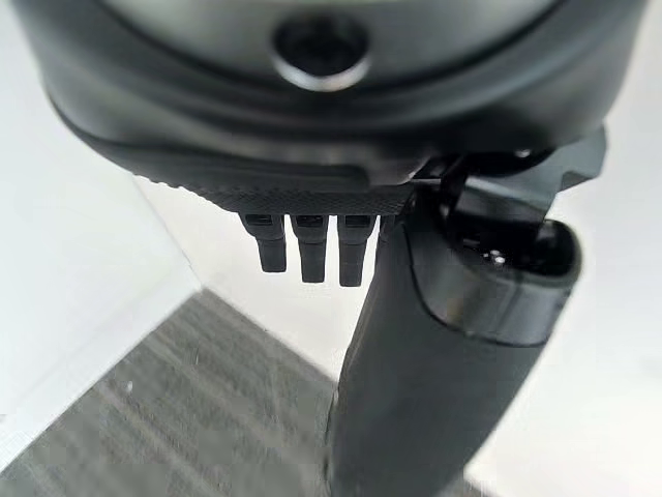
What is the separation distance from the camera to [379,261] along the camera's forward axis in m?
0.072

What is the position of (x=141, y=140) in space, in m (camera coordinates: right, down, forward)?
(-0.036, -0.021, 0.056)

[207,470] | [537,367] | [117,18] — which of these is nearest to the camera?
[117,18]

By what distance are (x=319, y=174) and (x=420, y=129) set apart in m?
0.021

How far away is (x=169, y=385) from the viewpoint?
1.879ft

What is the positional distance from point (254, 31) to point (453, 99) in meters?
0.030

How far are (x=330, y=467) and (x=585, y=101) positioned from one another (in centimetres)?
11.5

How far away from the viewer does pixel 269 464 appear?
50.4 cm

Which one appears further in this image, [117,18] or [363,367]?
[363,367]

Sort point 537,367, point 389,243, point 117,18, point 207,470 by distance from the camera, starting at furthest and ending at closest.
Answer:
point 207,470
point 537,367
point 389,243
point 117,18

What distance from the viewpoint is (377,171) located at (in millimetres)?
60

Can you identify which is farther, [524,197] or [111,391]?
[111,391]

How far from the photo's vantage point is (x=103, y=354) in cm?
57.7

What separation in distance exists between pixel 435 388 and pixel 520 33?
6.3cm

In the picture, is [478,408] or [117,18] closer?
[117,18]

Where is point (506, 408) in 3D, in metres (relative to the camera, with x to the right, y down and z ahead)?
(0.035, 0.032, 0.068)

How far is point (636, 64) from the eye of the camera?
0.335 ft

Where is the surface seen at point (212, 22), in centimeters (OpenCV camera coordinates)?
(-1.8, -3.2, 4.2)

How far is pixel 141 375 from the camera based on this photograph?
1.923 ft

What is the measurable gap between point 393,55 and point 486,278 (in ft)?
0.121

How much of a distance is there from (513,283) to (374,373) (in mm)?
38

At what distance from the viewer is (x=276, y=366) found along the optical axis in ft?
1.945

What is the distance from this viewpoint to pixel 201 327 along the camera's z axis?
63.8 cm
